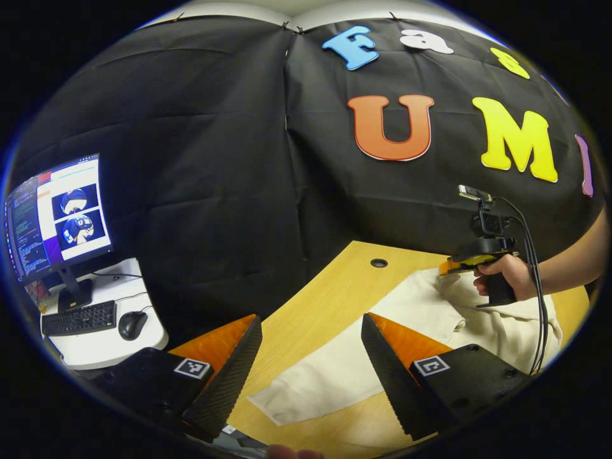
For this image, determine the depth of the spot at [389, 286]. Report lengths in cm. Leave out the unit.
44.2
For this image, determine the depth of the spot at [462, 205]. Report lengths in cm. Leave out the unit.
53.1
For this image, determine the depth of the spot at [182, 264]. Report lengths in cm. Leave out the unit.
62.4
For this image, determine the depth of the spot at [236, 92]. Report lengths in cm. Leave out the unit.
56.5
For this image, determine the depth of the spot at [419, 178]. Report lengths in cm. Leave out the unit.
59.2
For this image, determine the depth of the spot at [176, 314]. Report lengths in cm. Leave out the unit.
63.2
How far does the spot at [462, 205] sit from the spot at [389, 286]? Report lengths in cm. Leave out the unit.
41.6
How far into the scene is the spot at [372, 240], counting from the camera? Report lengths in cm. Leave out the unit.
76.9
